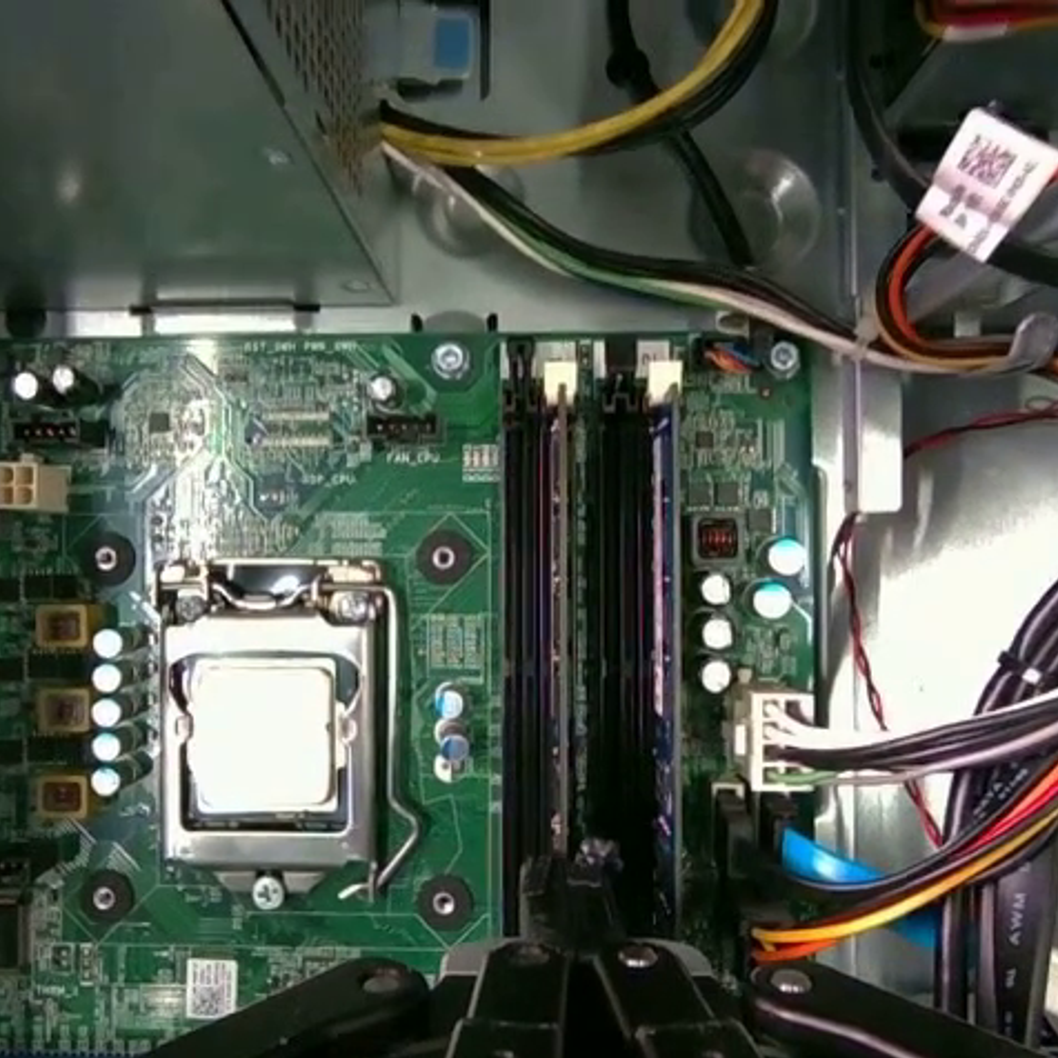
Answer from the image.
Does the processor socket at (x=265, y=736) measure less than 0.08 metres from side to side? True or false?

true

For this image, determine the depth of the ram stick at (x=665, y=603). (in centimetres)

17.5 centimetres

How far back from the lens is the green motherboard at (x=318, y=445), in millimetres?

195 millimetres

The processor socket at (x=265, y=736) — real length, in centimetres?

6.6 centimetres

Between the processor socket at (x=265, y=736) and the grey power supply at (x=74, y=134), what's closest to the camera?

the grey power supply

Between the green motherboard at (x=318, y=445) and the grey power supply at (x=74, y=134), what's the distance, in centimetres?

8.4 centimetres

